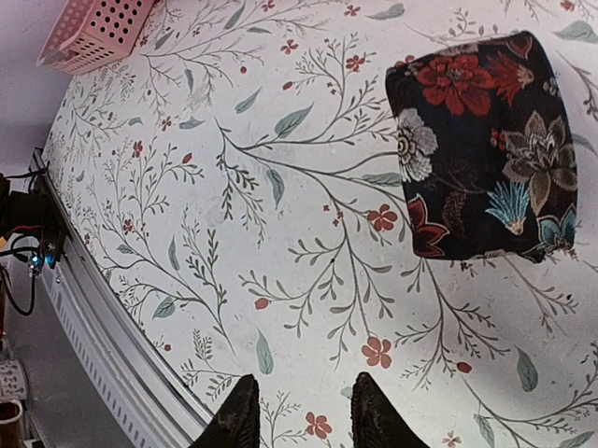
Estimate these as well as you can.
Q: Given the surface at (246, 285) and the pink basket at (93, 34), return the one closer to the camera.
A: the surface at (246, 285)
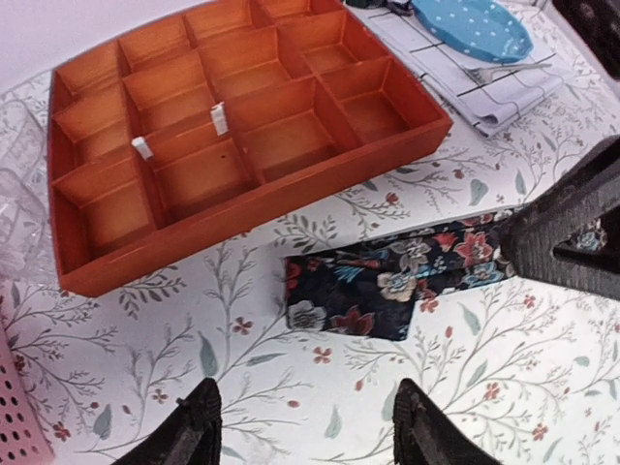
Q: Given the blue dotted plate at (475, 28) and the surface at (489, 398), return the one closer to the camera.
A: the surface at (489, 398)
